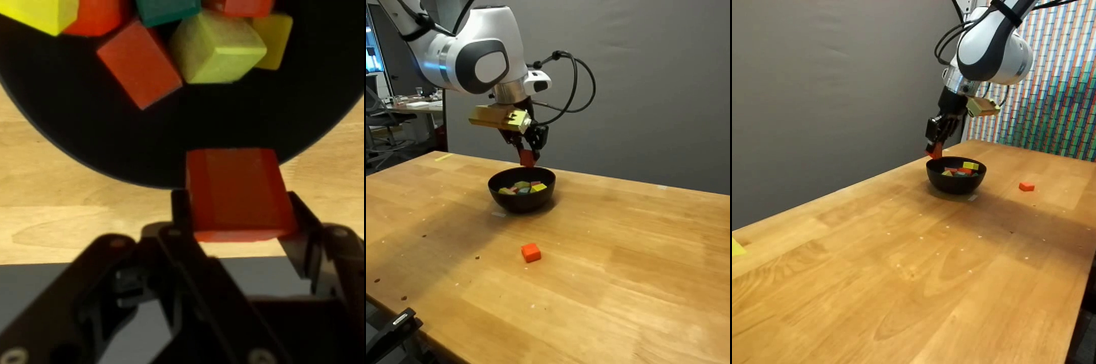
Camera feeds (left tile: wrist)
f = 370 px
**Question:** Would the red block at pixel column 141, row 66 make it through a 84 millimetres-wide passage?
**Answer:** Yes.

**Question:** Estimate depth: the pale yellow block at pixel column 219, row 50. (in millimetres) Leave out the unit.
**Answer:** 167

